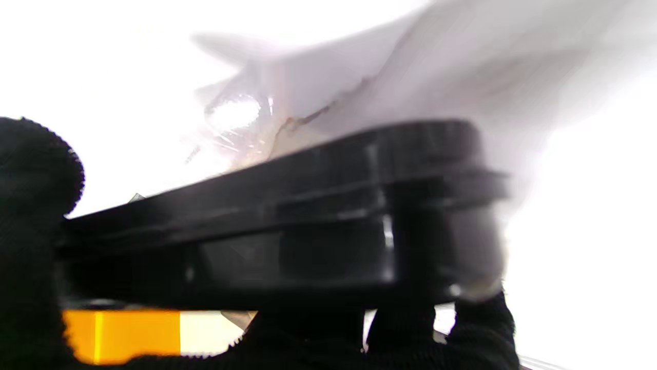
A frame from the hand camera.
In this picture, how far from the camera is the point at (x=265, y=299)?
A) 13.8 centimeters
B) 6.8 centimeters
B
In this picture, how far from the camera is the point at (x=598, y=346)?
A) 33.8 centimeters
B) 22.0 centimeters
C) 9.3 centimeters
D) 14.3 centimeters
B
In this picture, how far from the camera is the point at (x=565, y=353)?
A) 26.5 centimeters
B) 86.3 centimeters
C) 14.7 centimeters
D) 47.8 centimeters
A
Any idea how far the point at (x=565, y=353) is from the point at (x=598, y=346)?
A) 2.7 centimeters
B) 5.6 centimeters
B
